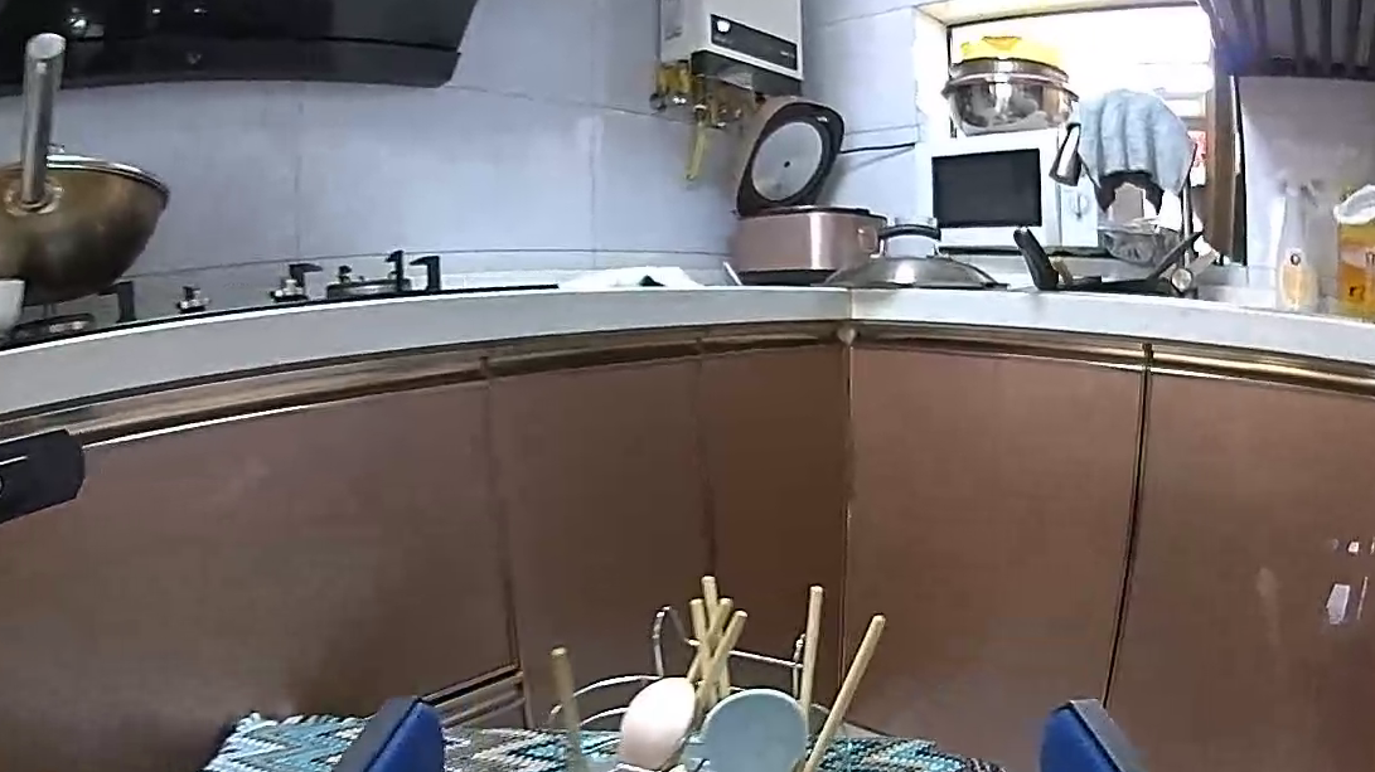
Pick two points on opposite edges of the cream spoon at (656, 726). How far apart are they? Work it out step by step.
Real size ~ 4.8 cm
Edges: (638, 769), (677, 677)
Size in the image = sqrt((677 - 638)**2 + (769 - 677)**2) = 100 px
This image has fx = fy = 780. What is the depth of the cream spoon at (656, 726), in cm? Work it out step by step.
Distance = focal length * real size / size in the image = 780 * 4.8 / 100 = 37.4 cm
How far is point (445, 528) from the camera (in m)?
0.69
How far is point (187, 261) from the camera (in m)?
0.88
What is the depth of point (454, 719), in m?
0.72
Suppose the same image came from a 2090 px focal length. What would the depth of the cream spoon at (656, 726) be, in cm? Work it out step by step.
Distance = focal length * real size / size in the image = 2090 * 4.8 / 100 = 100.3 cm
